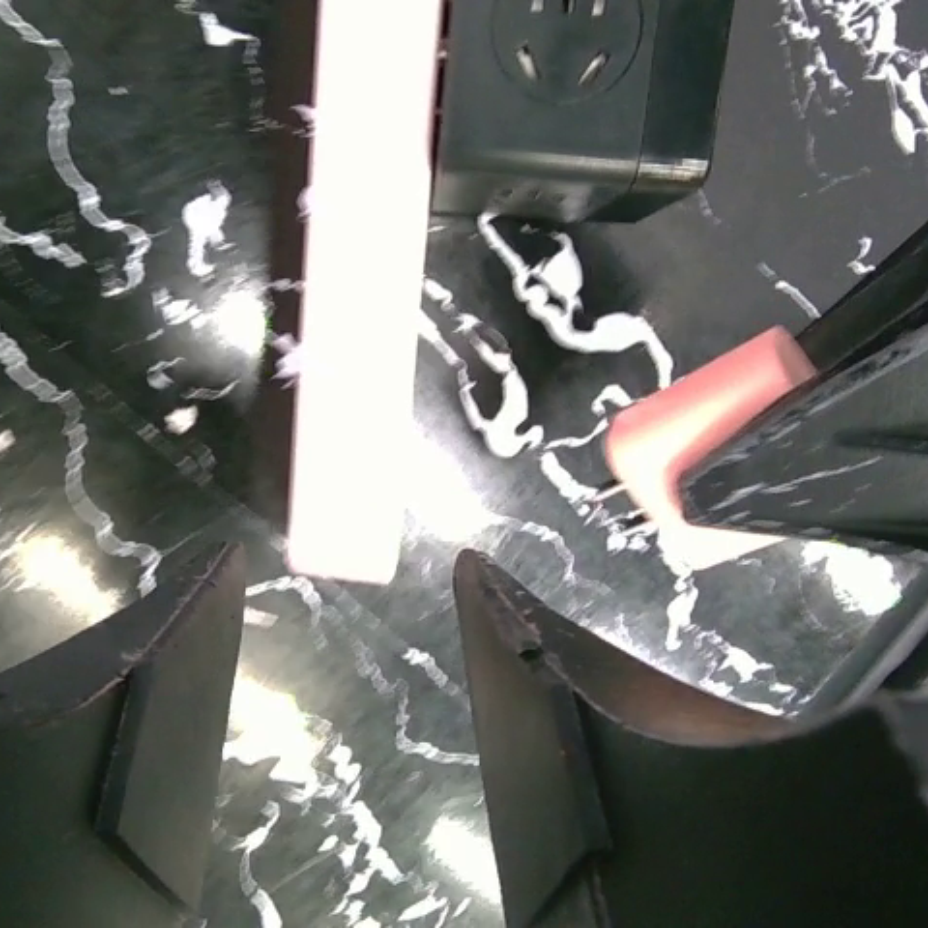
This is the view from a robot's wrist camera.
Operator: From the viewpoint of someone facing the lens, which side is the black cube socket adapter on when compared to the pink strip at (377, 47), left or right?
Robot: left
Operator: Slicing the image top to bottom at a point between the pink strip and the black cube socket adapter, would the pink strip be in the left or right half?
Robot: left
